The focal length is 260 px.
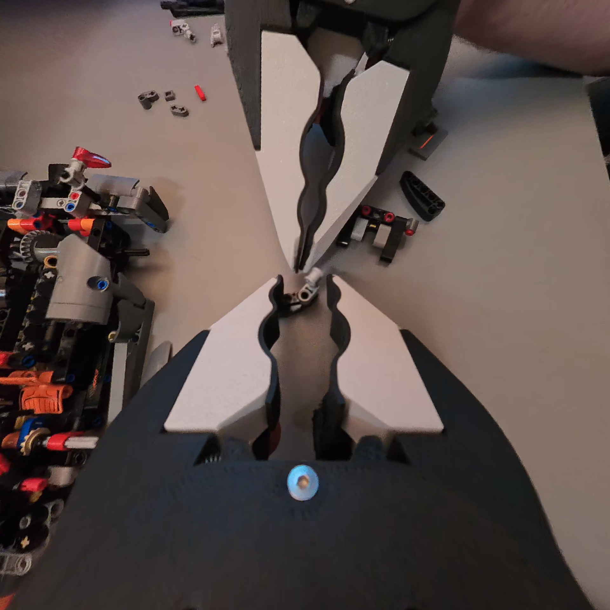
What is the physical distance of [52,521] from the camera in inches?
5.02

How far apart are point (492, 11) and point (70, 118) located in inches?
13.27

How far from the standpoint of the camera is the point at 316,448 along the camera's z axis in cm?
14.8

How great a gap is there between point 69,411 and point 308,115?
0.203m

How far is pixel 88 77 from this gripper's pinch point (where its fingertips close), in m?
0.292

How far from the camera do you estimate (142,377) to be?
0.532 ft

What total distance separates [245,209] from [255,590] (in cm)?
19.7

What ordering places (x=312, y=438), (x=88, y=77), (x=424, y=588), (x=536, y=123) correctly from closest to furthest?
(x=424, y=588), (x=312, y=438), (x=536, y=123), (x=88, y=77)

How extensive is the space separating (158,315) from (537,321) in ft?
0.813

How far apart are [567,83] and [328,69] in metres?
0.242

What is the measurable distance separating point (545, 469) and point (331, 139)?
0.787ft

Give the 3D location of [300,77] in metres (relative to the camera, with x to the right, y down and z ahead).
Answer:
(-0.002, -0.095, 0.107)

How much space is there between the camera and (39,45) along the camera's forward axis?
0.251m

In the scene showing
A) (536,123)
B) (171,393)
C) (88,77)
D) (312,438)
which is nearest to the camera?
(171,393)

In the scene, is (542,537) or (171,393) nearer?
(542,537)

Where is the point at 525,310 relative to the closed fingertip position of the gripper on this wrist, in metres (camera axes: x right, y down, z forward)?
(0.143, 0.019, 0.014)

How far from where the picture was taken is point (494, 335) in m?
0.162

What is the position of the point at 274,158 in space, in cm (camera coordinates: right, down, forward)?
(-1.4, -6.9, 12.0)

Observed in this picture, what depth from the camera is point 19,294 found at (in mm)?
144

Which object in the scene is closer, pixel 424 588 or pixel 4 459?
pixel 424 588

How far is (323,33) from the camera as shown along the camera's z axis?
4.43 inches

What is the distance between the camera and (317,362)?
0.162m

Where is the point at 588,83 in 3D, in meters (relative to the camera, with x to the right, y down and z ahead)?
(0.275, -0.215, 0.249)

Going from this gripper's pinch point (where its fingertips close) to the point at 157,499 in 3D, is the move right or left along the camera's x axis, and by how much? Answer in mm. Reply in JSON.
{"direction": "left", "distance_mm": 27}

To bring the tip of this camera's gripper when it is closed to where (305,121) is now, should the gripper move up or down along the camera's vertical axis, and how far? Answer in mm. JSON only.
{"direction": "up", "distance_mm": 66}

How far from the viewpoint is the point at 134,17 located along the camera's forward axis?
258mm
